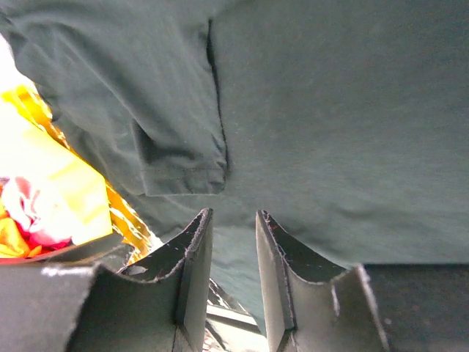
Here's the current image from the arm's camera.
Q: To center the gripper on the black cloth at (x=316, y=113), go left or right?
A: right
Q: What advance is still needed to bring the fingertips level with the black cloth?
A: 5.2 cm
